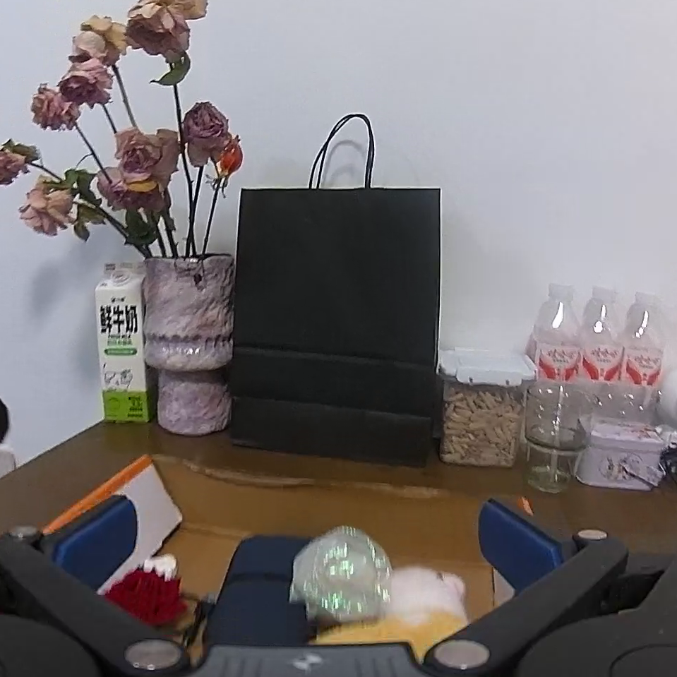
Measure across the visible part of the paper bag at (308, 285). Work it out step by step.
True size ~ 24.8 cm
Edge pixels: (236, 282), (438, 293)
Size in pixels = sqrt((438 - 236)**2 + (293 - 282)**2) = 202 px
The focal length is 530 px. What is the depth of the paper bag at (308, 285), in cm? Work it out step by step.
Depth = focal length * true size / size in pixels = 530 * 24.8 / 202 = 65.1 cm
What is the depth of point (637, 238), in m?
0.59
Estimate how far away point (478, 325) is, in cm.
68.4
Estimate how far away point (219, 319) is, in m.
0.68
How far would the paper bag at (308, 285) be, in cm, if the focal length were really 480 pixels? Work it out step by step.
Depth = focal length * true size / size in pixels = 480 * 24.8 / 202 = 58.9 cm
